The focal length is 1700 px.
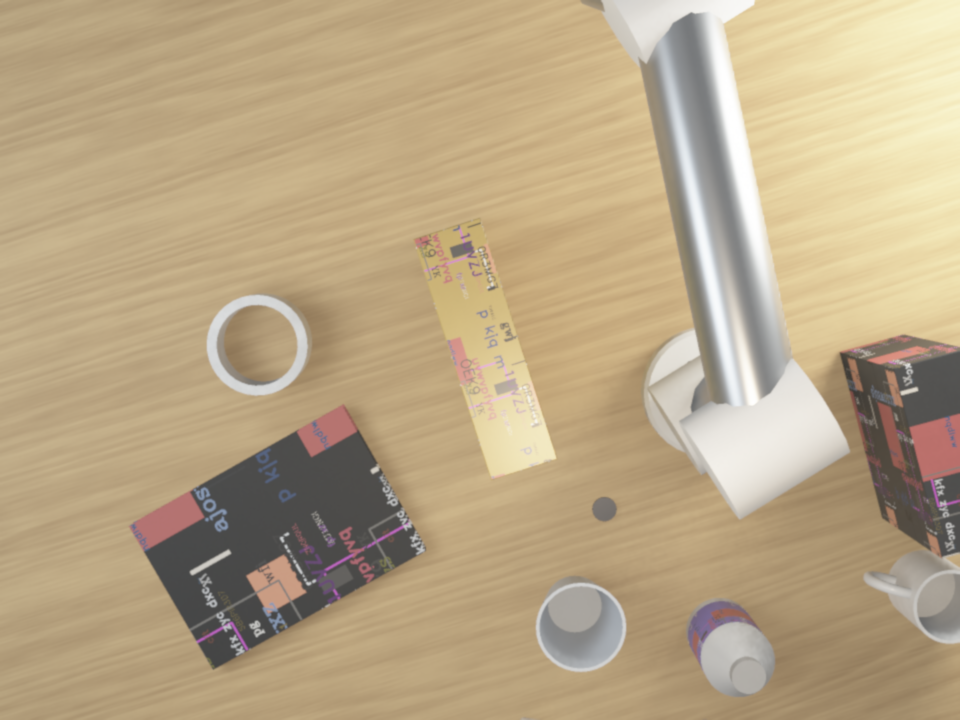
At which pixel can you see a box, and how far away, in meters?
(485,348), 1.342 meters

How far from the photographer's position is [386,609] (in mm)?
1655

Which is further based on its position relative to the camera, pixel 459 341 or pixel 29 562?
pixel 29 562

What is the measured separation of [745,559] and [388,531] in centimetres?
34.8

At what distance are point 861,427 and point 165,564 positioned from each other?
681 millimetres

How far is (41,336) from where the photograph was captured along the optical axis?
1.63 meters

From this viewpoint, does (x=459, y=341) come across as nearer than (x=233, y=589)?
Yes

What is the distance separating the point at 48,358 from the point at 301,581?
325mm

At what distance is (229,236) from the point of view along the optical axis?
1627mm

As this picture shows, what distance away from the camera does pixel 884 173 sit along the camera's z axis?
1.63 m

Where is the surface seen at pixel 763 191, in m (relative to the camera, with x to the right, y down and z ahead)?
(0.272, -0.162, 1.628)

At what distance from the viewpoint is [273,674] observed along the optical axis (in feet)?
5.44

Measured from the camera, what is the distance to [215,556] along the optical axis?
163.0 cm

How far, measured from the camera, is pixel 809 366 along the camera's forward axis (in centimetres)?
164.0

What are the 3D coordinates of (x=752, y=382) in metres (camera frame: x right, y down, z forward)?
(0.211, 0.017, 1.317)

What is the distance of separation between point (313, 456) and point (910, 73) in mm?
677

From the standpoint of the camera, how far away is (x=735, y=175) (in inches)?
52.07
